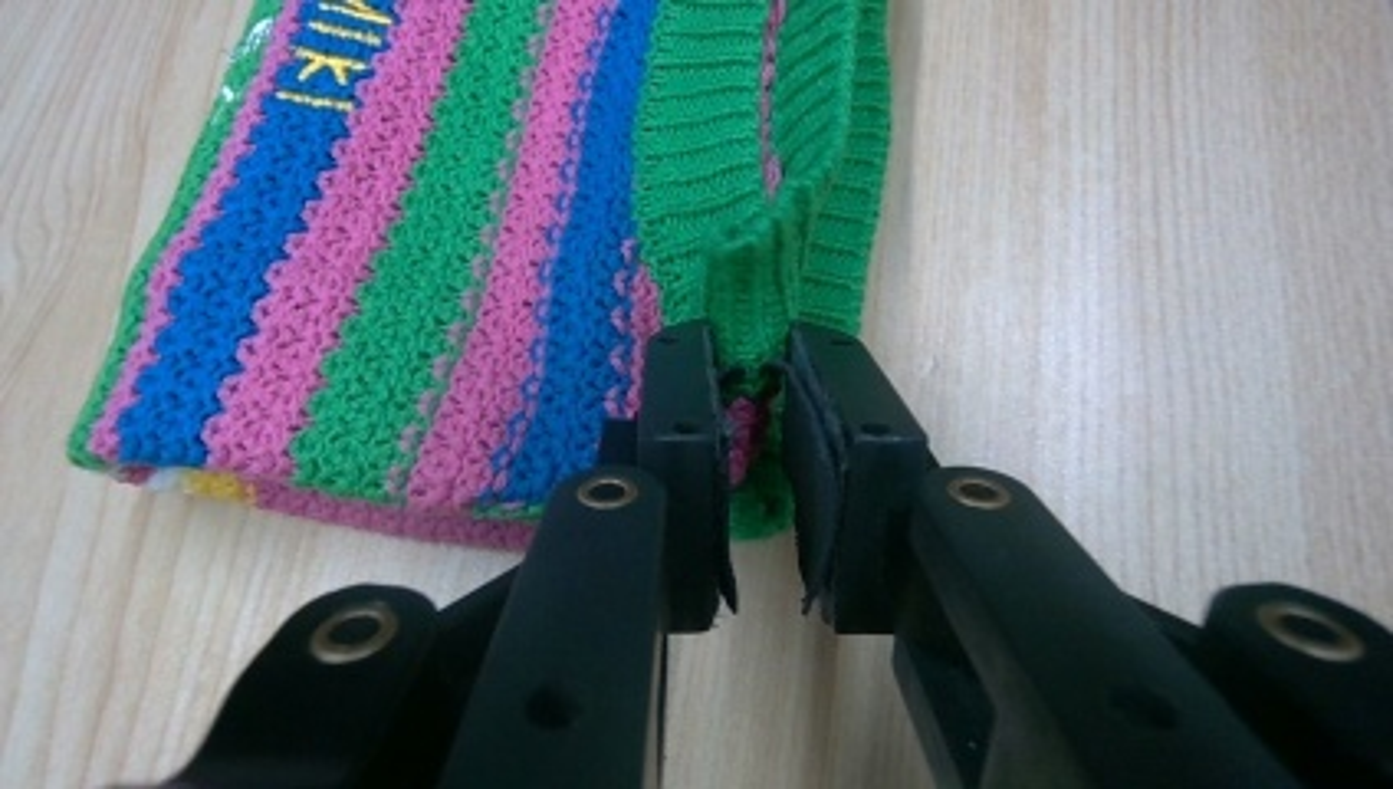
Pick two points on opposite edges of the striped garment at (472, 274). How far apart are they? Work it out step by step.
Actual size ≈ 12.8 cm
Edge pixels: (133, 274), (862, 274)
Apparent size = 862 − 133 = 729 px
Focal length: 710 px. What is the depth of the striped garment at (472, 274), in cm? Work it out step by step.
Depth = focal length × actual size ÷ apparent size = 710 × 12.8 ÷ 729 = 12.5 cm
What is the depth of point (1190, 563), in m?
0.103
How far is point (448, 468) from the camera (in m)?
0.115
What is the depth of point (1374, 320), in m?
0.110
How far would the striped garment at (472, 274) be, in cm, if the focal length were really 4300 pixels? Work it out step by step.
Depth = focal length × actual size ÷ apparent size = 4300 × 12.8 ÷ 729 = 75.5 cm
